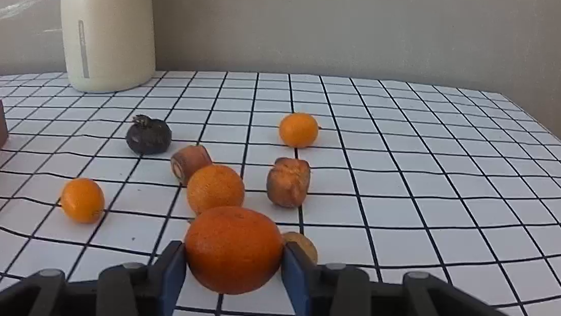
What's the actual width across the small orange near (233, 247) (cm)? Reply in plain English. The true width of the small orange near (233, 247) is 3.4 centimetres.
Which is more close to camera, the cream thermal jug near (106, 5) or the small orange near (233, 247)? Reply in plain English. Of the cream thermal jug near (106, 5) and the small orange near (233, 247), the shallower in depth is the small orange.
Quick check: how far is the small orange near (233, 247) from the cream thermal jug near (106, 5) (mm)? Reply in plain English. Straight-line distance, the small orange near (233, 247) to the cream thermal jug near (106, 5): 421 millimetres.
